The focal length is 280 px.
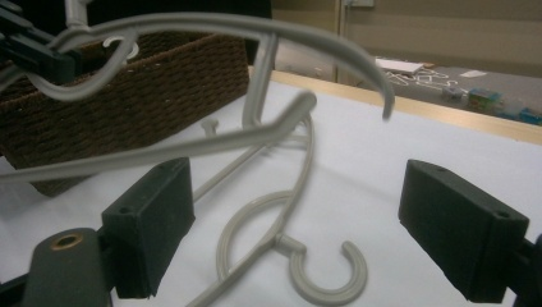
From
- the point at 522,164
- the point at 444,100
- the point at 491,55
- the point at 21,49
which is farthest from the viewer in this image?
the point at 444,100

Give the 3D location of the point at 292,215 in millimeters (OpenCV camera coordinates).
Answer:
(23, 63, 286)

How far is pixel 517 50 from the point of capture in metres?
1.133

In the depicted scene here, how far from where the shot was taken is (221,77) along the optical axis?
1.571 ft

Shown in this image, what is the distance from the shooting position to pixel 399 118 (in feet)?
1.360

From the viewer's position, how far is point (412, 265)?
0.229 meters

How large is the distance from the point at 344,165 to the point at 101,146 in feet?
1.039

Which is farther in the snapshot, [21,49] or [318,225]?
[318,225]

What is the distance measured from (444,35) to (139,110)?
55.37 inches

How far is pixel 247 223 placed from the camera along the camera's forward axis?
0.282 m

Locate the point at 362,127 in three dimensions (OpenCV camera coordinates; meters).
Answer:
(0.134, -0.040, 0.404)

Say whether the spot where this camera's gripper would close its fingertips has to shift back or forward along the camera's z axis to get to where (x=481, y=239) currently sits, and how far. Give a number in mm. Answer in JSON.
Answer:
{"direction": "back", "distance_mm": 45}

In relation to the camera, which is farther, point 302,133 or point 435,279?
point 302,133

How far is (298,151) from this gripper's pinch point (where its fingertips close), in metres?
0.263

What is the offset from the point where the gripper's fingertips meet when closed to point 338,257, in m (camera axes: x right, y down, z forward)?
(0.050, 0.082, 0.129)

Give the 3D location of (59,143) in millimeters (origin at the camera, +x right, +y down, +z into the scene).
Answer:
(-253, -13, 331)

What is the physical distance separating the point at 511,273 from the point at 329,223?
0.210 meters

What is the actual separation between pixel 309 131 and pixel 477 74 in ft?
6.543

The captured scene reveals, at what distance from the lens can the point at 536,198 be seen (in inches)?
10.67

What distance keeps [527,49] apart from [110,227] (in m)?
1.563

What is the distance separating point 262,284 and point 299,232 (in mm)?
62

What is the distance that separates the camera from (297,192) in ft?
0.991

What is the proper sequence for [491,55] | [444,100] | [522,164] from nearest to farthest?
[522,164], [491,55], [444,100]

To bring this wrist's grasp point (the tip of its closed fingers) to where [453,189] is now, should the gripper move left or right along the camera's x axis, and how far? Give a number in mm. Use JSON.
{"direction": "right", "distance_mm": 42}

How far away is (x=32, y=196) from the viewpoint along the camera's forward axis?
13.64 inches

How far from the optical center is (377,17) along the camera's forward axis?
1415mm

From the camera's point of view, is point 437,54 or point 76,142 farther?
point 437,54
